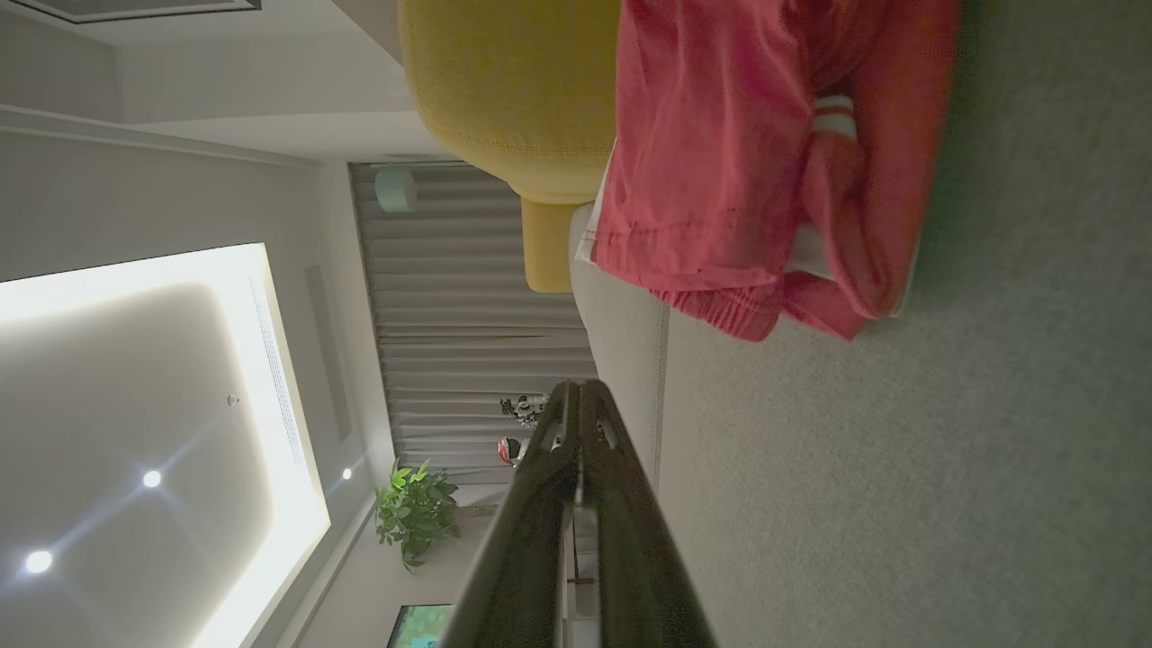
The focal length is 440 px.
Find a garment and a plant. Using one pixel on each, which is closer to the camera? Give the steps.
Garment: pixel (733, 169), depth ≈ 13.4 cm
Plant: pixel (414, 505), depth ≈ 357.6 cm
Compare the depths: 13.4 < 357.6
Closer: garment
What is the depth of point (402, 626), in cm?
288.9
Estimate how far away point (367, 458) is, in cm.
431.0
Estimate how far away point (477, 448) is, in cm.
437.0
